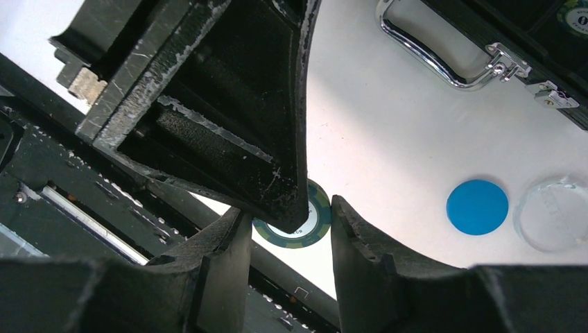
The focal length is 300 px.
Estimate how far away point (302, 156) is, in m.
0.11
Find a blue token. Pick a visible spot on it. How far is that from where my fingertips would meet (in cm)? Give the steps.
Where the fingertips would meet: at (293, 200), depth ≈ 14.9 cm
Blue token: at (476, 200), depth ≈ 26.1 cm
Ahead = object depth − fingertip depth = 26.1 − 14.9 = 11.2 cm
Right of the fingertips ≈ 16.0 cm
Down from the fingertips ≈ 1.3 cm
Total distance = √(ahead² + right² + down²) = √(11.2² + 16.0² + 1.3²) = 19.6 cm
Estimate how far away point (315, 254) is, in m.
0.29
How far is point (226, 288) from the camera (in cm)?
7.5
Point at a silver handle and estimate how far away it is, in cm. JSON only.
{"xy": [495, 69], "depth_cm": 21.4}
